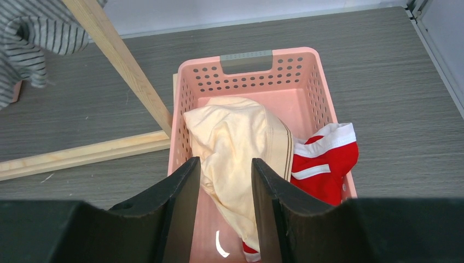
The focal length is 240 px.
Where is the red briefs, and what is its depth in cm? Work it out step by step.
Position in the image: (326, 156)
Opposite edges: (293, 160), (354, 165)
Apparent span = √((354 - 293)² + (165 - 160)²) = 61 px
Physical span ≈ 6.9 cm
Distance from the camera = focal length · physical span / apparent span = 240 · 6.9 / 61 = 27.1 cm
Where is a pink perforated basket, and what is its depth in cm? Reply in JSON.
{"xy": [246, 57], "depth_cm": 35.7}
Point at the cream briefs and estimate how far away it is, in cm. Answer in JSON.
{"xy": [236, 137], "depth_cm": 29.3}
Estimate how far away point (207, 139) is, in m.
0.31
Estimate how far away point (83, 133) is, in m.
0.44
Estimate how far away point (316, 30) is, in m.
0.48
